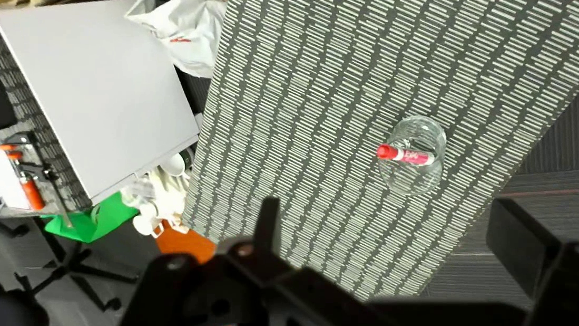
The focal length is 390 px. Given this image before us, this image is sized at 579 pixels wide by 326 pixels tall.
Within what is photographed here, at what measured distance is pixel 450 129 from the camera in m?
0.518

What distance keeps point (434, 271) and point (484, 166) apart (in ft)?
0.662

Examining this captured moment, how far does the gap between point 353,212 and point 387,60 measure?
0.252m

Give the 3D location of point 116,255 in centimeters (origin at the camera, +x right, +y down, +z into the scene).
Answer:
(-86.7, 46.7, 199.4)

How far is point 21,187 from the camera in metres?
0.981

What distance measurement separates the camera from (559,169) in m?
0.973

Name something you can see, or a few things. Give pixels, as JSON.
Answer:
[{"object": "drinking glass", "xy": [412, 180]}]

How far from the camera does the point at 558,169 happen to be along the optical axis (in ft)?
3.196

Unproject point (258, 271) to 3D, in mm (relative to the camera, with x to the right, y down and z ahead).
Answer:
(-8, 30, 105)

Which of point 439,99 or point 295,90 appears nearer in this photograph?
point 439,99

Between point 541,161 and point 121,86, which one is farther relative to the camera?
point 121,86

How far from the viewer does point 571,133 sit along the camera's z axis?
930 mm

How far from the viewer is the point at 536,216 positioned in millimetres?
1039

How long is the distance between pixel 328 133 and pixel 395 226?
0.185 metres

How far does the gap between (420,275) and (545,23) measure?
0.408 m

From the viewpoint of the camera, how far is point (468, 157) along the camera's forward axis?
52.2 cm

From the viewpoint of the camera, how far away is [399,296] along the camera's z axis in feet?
2.161

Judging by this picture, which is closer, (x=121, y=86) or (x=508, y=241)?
(x=508, y=241)
